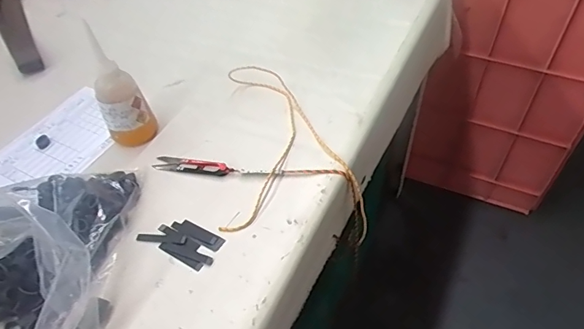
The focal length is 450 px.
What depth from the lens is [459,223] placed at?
56.83 inches

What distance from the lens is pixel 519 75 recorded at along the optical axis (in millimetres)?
1117

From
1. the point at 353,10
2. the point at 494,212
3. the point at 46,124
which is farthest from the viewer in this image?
the point at 494,212

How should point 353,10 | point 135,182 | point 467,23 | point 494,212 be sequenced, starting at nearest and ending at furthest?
point 135,182
point 353,10
point 467,23
point 494,212

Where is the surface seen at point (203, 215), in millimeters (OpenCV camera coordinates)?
(-108, 63, 556)

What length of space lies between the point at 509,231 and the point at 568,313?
0.319 meters

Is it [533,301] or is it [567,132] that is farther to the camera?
[533,301]

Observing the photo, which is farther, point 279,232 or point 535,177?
point 535,177

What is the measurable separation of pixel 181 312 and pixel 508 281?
4.220 ft

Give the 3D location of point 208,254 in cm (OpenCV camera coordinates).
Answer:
(-9.5, 10.3, 51.9)

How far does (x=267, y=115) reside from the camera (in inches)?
26.41

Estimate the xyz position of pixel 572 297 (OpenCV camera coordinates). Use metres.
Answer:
(0.899, 0.425, 1.457)

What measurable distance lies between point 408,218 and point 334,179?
92.3cm

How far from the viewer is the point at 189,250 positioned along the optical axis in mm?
525

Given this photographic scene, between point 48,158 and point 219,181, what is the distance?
27.0cm

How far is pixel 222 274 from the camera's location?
0.500 meters

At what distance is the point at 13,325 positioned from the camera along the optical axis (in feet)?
1.561

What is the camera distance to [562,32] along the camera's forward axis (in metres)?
1.005

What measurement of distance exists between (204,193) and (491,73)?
877 mm

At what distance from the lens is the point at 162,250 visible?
1.736ft

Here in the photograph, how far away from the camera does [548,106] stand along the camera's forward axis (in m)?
1.138

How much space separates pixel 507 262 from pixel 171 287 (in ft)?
4.182
